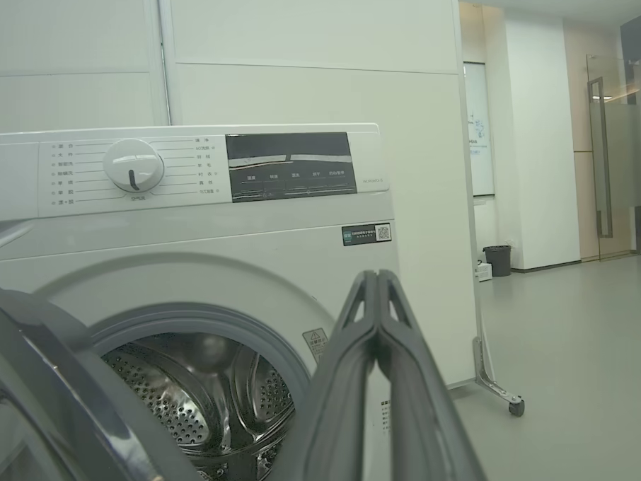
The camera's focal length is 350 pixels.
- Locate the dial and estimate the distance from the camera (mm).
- (133,164), 316 millimetres
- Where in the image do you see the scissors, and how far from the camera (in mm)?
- I can't tell, because I don't see any scissors.
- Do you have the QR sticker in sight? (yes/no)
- Yes.
